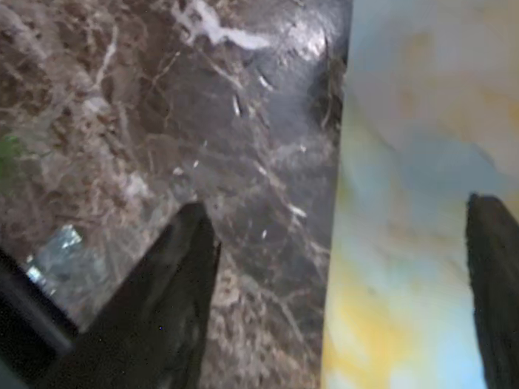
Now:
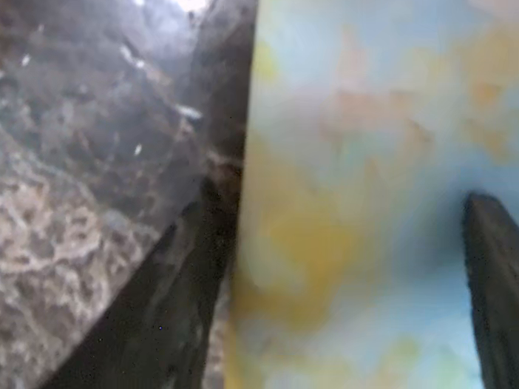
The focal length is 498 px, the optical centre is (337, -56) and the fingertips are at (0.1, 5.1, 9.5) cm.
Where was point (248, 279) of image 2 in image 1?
[332, 348]
